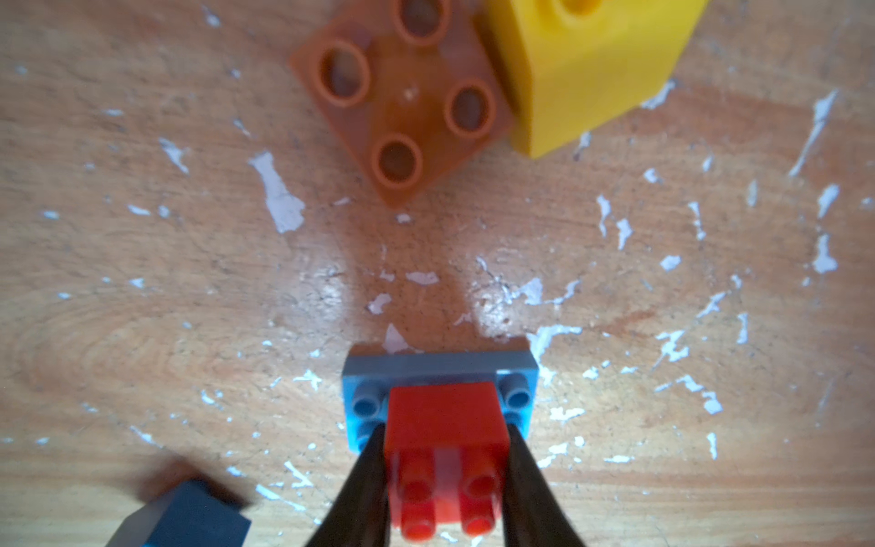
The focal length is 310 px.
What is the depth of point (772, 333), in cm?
11.7
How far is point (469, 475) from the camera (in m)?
0.075
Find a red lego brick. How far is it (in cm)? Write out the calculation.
Position in the image: (448, 441)
Opposite edges: (386, 465), (507, 458)
Span in pixels = sqrt((507 - 386)^2 + (465 - 458)^2) = 121 px
Actual span: about 3.1 cm
Depth = focal length * actual span / span in pixels = 310 * 3.1 / 121 = 7.9 cm
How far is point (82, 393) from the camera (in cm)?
9.6
